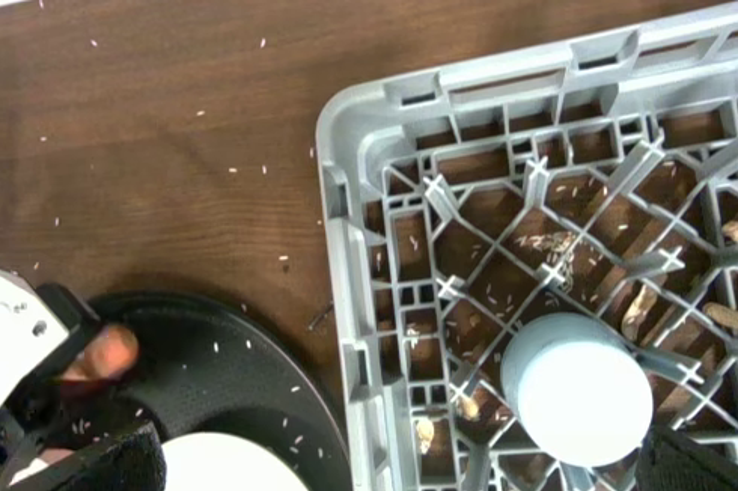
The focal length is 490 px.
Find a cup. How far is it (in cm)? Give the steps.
Location: (577, 386)
Edge pixels: (523, 428), (630, 352)
Apparent span = √((630 - 523)² + (428 - 352)²) = 131 px
Real span ≈ 5.7 cm
Depth = focal length × real span / apparent span = 490 × 5.7 / 131 = 21.3 cm
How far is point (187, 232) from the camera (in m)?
0.396
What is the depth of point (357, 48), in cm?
37.3
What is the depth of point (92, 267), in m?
0.415
